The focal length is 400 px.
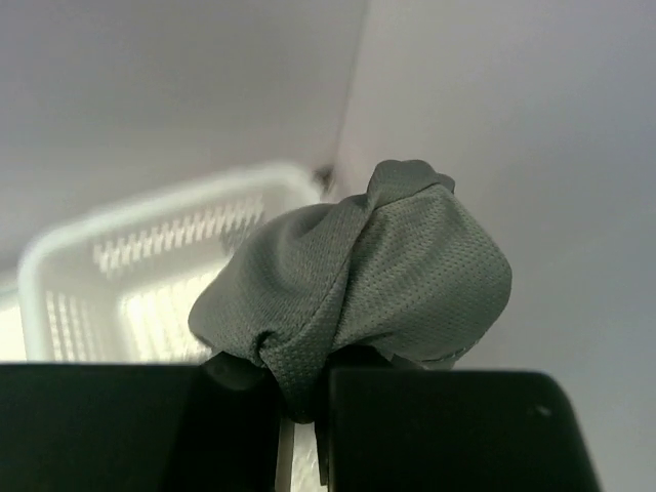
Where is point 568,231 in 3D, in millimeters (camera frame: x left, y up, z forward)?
(-134, 12, 222)

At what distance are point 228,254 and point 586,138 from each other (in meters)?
0.348

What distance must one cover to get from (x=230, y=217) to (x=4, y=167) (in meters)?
0.184

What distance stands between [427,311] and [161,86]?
0.969ft

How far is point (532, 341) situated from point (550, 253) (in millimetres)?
77

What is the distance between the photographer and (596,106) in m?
0.183

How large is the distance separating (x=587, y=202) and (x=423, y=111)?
14.7 cm

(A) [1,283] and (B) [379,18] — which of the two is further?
(A) [1,283]

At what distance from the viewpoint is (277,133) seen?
0.412 m

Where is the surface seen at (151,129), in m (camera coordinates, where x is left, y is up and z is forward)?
(0.150, 0.104, 0.338)

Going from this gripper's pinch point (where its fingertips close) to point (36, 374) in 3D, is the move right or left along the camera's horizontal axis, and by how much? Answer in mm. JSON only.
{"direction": "left", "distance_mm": 18}

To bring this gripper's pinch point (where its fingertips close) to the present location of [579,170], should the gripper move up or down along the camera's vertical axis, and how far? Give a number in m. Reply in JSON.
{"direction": "up", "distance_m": 0.058}

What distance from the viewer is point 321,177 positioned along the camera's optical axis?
50.1 centimetres

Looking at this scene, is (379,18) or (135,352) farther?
(135,352)

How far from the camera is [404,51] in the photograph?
305 millimetres

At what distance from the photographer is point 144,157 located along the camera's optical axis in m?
0.364

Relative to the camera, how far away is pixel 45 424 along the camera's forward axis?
0.101ft

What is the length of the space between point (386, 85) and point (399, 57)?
3.3 centimetres

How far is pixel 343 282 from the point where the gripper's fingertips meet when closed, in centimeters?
6.0

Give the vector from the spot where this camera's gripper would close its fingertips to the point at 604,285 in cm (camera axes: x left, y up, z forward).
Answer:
(-15.3, -0.1, 6.2)

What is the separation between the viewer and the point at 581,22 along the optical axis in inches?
6.94

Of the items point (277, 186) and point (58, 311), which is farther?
point (277, 186)

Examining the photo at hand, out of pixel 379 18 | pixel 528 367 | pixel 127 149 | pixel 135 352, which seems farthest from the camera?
pixel 135 352

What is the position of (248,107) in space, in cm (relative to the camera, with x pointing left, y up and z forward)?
(7.2, 13.2, 36.3)

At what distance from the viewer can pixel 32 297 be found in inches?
12.15

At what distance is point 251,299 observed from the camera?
91 mm

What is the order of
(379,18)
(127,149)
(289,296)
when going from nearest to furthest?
(289,296) → (379,18) → (127,149)
